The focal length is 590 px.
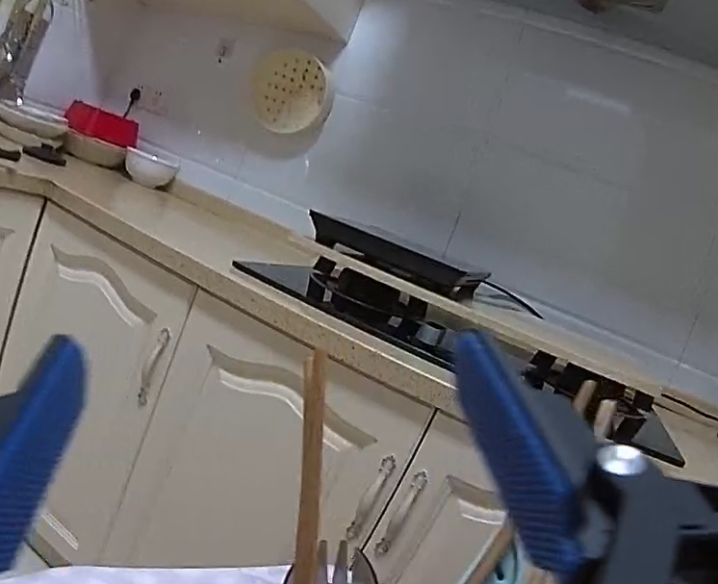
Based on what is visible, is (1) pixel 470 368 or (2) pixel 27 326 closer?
(1) pixel 470 368

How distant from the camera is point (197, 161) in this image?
1.577 m

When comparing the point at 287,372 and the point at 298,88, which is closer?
the point at 287,372

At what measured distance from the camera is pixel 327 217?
95.7 cm

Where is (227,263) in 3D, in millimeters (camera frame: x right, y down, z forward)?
(-214, -45, 951)

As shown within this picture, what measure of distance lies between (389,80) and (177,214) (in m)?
0.602

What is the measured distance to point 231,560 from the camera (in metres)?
0.874

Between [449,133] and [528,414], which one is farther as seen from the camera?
[449,133]

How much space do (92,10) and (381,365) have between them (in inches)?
55.76

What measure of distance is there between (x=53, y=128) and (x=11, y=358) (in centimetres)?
63.6

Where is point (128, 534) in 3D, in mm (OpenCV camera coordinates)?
(-391, 454, 952)

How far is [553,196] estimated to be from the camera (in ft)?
4.113

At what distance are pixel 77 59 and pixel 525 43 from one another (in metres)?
1.280

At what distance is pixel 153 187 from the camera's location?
1516 millimetres

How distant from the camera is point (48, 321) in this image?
1.014 m

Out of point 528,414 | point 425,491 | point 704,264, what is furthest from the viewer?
point 704,264

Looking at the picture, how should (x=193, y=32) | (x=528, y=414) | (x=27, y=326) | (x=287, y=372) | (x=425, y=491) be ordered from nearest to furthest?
(x=528, y=414), (x=425, y=491), (x=287, y=372), (x=27, y=326), (x=193, y=32)

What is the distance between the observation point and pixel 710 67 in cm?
110.3

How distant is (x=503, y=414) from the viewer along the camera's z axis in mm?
106

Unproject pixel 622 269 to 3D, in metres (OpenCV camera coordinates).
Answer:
(0.575, -0.028, 1.204)

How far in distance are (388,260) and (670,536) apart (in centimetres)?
86.6

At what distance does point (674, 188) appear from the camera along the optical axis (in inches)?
45.43

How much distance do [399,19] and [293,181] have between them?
493 mm
